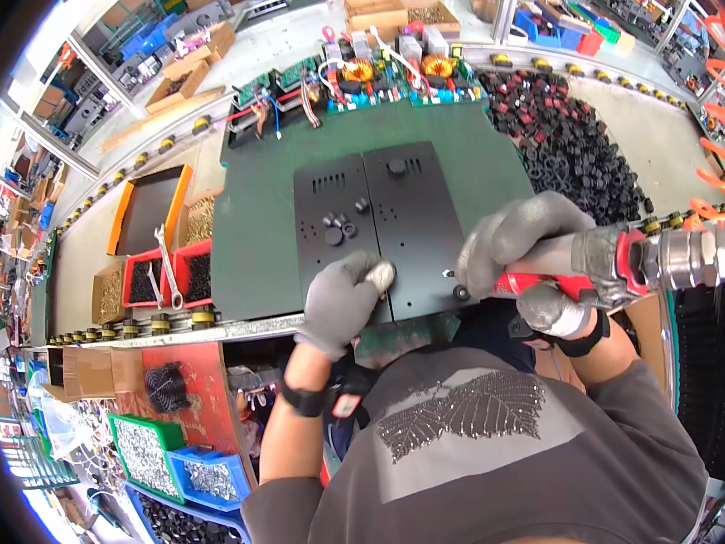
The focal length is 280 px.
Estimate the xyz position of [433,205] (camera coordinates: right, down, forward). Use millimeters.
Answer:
(108, -102, 409)

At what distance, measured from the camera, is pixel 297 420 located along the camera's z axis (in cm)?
27.5

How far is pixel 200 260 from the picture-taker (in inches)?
21.20

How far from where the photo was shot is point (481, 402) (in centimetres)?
23.5

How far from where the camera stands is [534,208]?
119 mm

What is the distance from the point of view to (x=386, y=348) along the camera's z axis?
107.3 centimetres

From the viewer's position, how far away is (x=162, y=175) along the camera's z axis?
2.207 ft

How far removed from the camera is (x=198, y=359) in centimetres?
43.5

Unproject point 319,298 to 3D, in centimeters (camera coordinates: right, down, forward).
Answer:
(-4.5, 2.7, 29.0)

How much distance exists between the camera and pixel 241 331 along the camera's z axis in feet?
1.397

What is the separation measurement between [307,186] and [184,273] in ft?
1.090

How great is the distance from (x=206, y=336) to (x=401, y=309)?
345mm

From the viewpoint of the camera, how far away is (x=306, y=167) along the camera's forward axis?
1.499ft

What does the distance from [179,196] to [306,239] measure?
0.451m

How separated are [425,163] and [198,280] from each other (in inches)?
20.18

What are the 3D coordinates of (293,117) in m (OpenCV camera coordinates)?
(-0.149, -0.318, 0.504)
